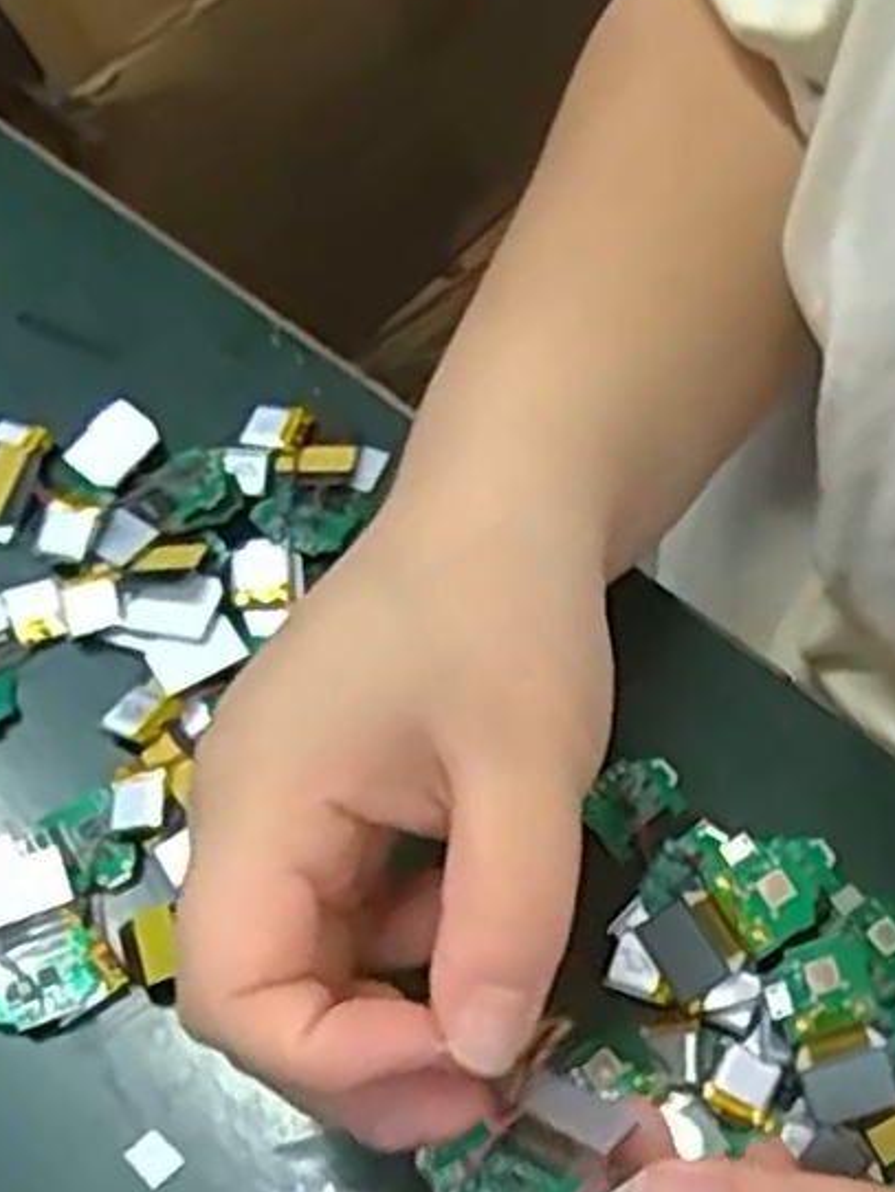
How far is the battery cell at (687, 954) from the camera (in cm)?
31.8
